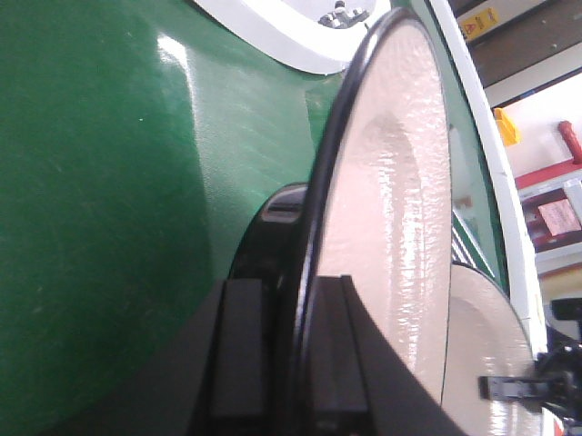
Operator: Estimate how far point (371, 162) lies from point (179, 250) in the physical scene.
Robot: About 5.8 in apart.
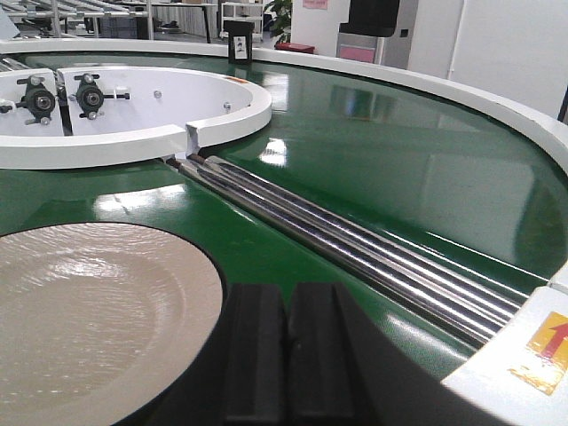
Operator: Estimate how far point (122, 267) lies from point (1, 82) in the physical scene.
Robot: About 30.9 in apart.
